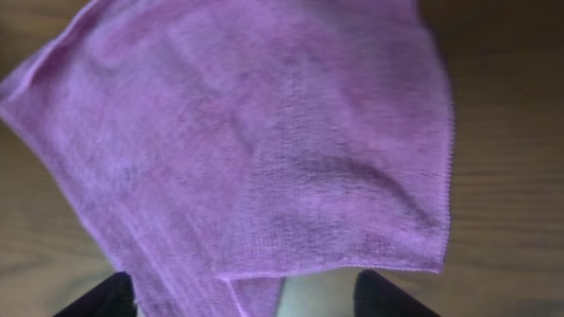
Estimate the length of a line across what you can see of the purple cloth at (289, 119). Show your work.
Real span ≈ 27.1 cm
Edges: (78, 213), (437, 55)
Span in the image = √((437 − 78)² + (213 − 55)²) = 392 px
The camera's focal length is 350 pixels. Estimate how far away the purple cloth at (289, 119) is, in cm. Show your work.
Distance = focal length × real span ÷ span in the image = 350 × 27.1 ÷ 392 = 24.2 cm
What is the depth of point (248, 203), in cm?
20.8
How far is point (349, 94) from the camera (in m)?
0.213
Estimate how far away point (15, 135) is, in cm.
27.9
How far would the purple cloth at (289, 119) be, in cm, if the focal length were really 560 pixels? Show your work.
Distance = focal length × real span ÷ span in the image = 560 × 27.1 ÷ 392 = 38.7 cm
